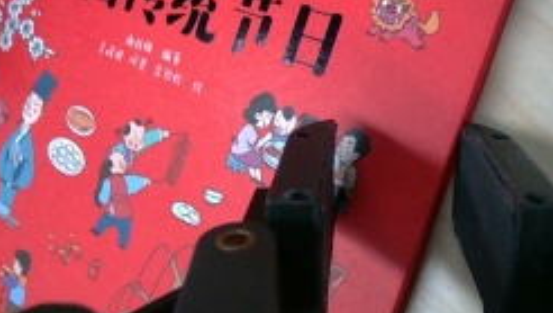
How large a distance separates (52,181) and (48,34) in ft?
0.16

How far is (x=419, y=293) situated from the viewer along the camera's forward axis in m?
0.10

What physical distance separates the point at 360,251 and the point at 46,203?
11.2 centimetres

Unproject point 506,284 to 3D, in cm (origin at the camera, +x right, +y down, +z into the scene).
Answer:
(3.3, 1.8, 6.7)

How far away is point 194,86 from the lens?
0.13 m

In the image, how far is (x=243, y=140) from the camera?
11.8cm

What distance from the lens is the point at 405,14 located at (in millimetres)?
92

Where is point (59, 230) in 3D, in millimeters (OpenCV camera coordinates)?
(-65, 22, 162)

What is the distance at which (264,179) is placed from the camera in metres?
0.11

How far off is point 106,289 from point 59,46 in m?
0.08

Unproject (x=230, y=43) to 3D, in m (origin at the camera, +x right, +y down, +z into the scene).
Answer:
(-0.011, -0.028, 0.121)

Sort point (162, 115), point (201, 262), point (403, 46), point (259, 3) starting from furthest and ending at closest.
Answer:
point (162, 115)
point (259, 3)
point (403, 46)
point (201, 262)

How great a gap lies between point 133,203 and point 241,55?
5.3 cm

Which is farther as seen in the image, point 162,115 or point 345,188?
point 162,115

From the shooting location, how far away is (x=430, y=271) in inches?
3.80

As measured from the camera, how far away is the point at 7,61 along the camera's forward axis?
0.18 meters

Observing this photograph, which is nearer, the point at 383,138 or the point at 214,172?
the point at 383,138

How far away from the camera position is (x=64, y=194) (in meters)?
0.16

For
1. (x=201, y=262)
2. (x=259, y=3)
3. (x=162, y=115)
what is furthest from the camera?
(x=162, y=115)

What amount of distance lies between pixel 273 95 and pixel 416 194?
0.131 feet

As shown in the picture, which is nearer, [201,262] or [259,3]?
[201,262]

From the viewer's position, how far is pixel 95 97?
15.4 cm

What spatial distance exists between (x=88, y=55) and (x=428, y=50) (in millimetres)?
110
